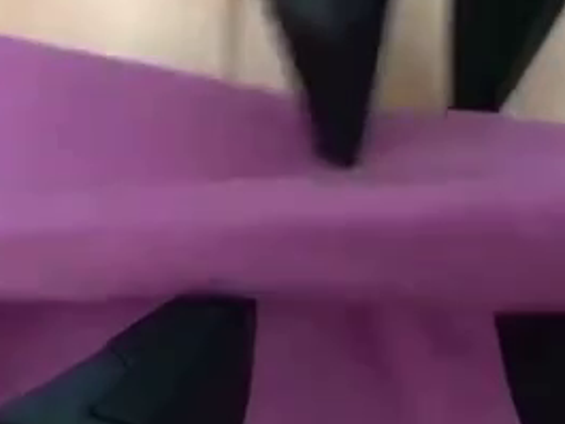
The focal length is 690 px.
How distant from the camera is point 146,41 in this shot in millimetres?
183

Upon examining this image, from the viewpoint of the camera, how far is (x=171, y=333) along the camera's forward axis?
0.256ft

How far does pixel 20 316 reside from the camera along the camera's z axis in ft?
0.47

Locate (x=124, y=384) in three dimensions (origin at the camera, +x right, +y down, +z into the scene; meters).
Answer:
(-0.015, 0.016, 0.067)

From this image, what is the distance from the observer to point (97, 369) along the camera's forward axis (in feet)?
0.23

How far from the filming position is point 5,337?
0.471ft

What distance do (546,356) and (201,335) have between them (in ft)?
0.14

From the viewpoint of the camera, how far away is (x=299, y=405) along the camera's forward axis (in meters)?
0.14

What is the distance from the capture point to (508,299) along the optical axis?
90 millimetres

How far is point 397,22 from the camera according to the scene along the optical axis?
0.19 m

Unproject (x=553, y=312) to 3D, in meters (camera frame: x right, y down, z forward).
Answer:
(0.034, 0.013, 0.085)

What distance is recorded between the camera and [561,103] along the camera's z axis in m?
0.18

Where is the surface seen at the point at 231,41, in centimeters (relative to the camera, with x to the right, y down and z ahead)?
(-1.3, -4.6, 18.4)
